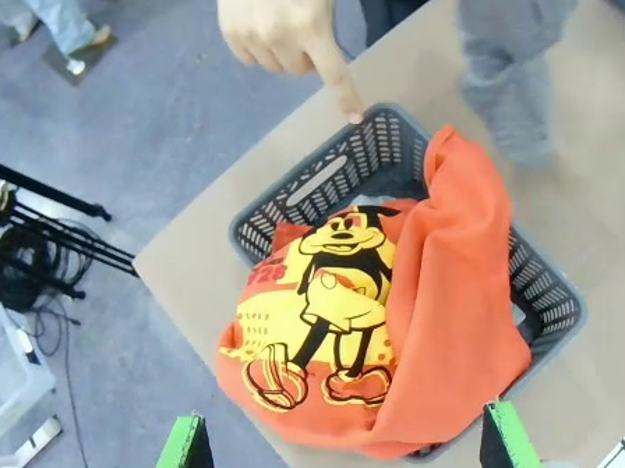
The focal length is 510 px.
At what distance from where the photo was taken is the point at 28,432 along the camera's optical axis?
1.587m

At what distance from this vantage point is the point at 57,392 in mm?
1599

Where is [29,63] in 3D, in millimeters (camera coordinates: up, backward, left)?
(849, -2110, 1374)

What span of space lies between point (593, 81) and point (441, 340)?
1.540 feet

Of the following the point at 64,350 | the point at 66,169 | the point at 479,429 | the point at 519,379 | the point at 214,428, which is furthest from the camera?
the point at 66,169

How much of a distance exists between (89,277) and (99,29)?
1.124 meters

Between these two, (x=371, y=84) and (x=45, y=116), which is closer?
(x=371, y=84)

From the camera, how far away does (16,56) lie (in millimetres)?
2157

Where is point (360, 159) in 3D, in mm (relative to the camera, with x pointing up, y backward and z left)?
(86, -575, -55)

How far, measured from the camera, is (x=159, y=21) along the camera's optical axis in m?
1.985

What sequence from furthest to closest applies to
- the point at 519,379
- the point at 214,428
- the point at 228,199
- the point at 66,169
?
the point at 66,169
the point at 214,428
the point at 228,199
the point at 519,379

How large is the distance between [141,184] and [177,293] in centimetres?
122.4

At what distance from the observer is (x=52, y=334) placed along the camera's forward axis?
1.665 metres

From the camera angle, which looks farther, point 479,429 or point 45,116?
point 45,116

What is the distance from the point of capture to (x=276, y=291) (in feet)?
1.442

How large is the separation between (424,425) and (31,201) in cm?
195.6

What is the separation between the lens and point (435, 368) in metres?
0.376

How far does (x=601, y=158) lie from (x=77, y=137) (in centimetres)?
189.2

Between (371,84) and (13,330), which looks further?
(13,330)

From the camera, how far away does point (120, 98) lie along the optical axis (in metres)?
1.896

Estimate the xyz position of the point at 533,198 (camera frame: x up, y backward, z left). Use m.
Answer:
(0.046, -0.582, -0.271)

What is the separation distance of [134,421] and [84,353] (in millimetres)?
311

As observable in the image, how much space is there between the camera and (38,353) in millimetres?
1632
